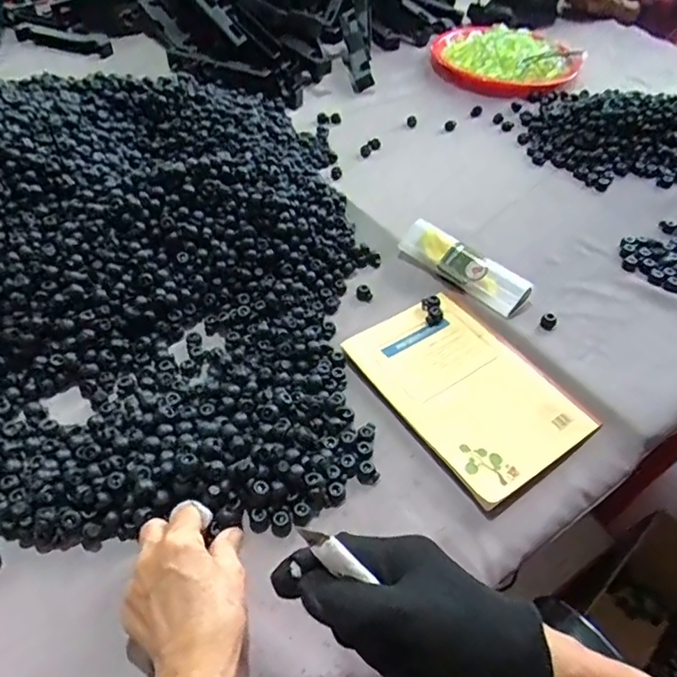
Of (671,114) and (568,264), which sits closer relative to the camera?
(568,264)

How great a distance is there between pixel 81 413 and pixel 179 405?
8.8 cm

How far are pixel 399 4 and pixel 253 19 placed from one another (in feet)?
1.235

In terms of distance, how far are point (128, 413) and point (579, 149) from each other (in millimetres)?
699

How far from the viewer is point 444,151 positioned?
81.9 centimetres

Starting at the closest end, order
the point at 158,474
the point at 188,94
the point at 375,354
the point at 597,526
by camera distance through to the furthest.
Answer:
1. the point at 158,474
2. the point at 375,354
3. the point at 188,94
4. the point at 597,526

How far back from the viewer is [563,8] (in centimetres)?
127.8

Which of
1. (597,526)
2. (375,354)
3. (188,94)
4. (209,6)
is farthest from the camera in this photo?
(209,6)

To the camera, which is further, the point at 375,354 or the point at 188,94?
the point at 188,94

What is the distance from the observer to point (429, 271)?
62.0cm

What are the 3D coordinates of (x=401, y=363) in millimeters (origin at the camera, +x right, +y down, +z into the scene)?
(62, 25, 538)

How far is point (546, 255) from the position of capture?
0.659 meters

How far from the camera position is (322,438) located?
474mm

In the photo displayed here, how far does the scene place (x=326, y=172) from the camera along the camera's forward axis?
753mm

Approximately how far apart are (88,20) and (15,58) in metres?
0.189

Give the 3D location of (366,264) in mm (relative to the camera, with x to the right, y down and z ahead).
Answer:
(33, -87, 651)

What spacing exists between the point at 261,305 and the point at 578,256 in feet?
1.260

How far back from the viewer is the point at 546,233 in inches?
26.89

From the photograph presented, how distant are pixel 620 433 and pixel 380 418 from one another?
209 mm

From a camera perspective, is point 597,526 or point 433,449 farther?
point 597,526

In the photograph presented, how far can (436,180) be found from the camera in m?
0.769

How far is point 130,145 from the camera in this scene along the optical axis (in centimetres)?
72.4

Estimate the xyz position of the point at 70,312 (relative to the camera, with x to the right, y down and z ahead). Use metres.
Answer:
(-0.255, -0.025, 0.526)
